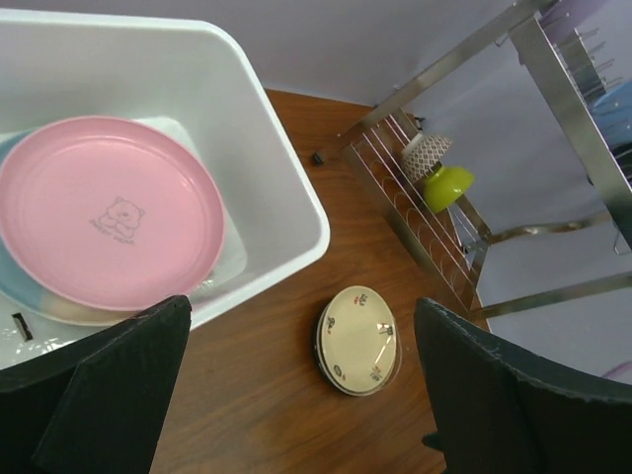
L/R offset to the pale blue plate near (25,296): 24 cm to the left
